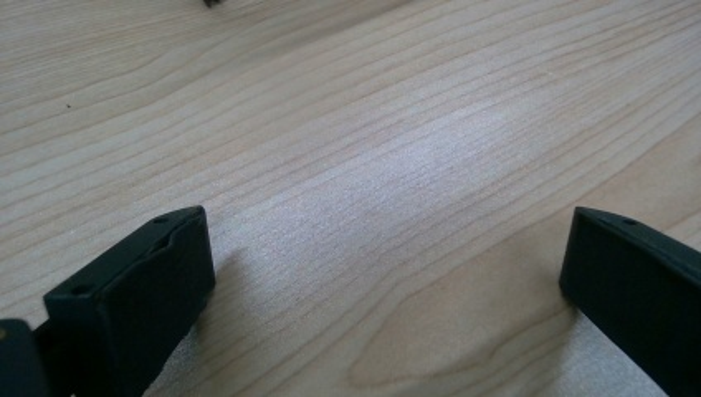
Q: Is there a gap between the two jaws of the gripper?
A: Yes, they are apart.
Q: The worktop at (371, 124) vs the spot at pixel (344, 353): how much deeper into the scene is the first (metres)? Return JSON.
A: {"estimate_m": 0.031}
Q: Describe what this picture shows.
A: Two black gripper fingers are held open over a pale wood-grain surface that is almost empty, with a small dark thing just visible at the top edge.
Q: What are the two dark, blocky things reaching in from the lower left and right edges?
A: Gripper fingers
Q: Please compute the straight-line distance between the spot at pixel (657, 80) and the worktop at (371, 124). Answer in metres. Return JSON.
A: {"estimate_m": 0.109}
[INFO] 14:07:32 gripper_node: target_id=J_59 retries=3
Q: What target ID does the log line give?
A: J_59
